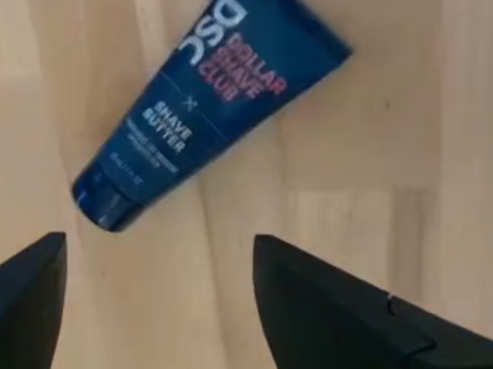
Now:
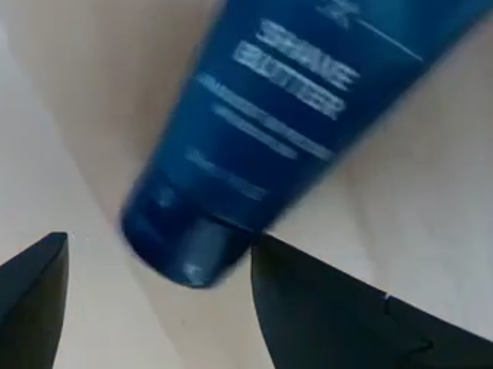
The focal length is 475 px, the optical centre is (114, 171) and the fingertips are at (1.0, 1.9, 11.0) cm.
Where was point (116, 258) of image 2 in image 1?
[66, 207]
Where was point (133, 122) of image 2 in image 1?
[95, 132]
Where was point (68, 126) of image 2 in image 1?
[59, 126]
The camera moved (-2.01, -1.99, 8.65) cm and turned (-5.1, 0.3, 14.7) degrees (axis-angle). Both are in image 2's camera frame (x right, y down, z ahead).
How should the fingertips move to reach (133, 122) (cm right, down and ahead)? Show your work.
In image 1: (95, 132)
Lens distortion: small
Corrected for the turn = (95, 132) rotated by (5.1, -0.3, -14.7) degrees = (77, 96)
Shift in x = 77 - 133 = -56 px
Pixels from centre = 77 - 114 = -37 px
Depth = (focal length * move right - pixels from centre * move ahead) / shift = (475 * (-2.01) - (-37) * 8.65) / (-56) = (-954.75 - (-320.05)) / (-56) = -634.7 / (-56) = 11.3 cm
Right of the camera = (x - centre x) * depth / focal length = (133 - 114) * 11.3 / 475 = 0.5 cm
Down from the camera = (y - centre y) * depth / focal length = (122 - 171) * 11.3 / 475 = -1.2 cm
Offset = (right, down, depth) - fingertips = (0.5, -1.2, 11.3) - (1.0, 1.9, 11.0) = (-0.5, -3.1, 0.3) cm
Is that point where the fingertips would close? no
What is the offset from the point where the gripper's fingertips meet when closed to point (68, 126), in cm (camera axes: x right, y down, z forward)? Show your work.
In image 1: (59, 126)
Lens distortion: small
Corrected for the turn = (59, 126) rotated by (5.1, -0.3, -14.7) degrees = (41, 99)
Shift in x = 41 - 68 = -27 px
Pixels from centre = 41 - 114 = -73 px
Depth = (focal length * move right - pixels from centre * move ahead) / shift = (475 * (-2.01) - (-73) * 8.65) / (-27) = (-954.75 - (-631.45)) / (-27) = -323.3 / (-27) = 12.0 cm
Right of the camera = (x - centre x) * depth / focal length = (68 - 114) * 12.0 / 475 = -1.2 cm
Down from the camera = (y - centre y) * depth / focal length = (126 - 171) * 12.0 / 475 = -1.1 cm
Offset = (right, down, depth) - fingertips = (-1.2, -1.1, 12.0) - (1.0, 1.9, 11.0) = (-2.2, -3.0, 1.0) cm
Is that point where the fingertips would close? no
